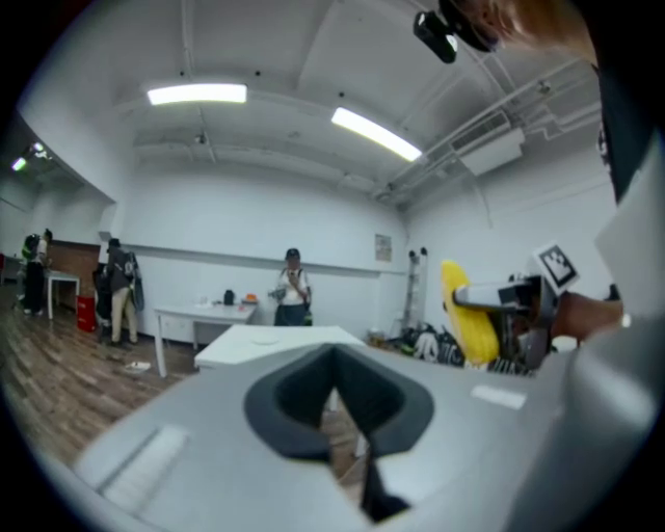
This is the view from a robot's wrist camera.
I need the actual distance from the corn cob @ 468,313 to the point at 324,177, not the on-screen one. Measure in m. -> 3.05 m
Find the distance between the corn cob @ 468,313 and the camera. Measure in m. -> 0.17 m
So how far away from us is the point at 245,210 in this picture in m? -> 2.21 m
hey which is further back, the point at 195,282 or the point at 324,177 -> the point at 324,177
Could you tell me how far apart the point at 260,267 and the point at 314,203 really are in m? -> 1.43 m
